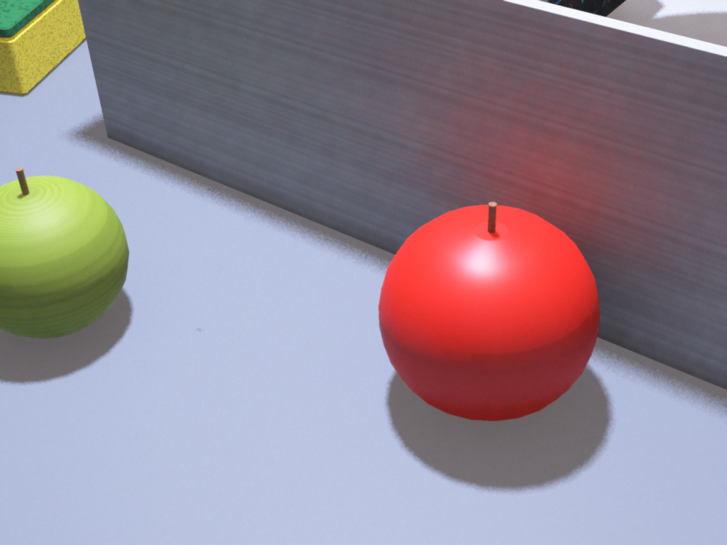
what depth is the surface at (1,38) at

20.9 in

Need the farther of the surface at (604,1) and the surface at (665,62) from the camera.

The surface at (604,1)

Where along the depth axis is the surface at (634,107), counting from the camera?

12.9 in

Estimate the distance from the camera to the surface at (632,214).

13.8 in

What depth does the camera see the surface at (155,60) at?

18.1 in

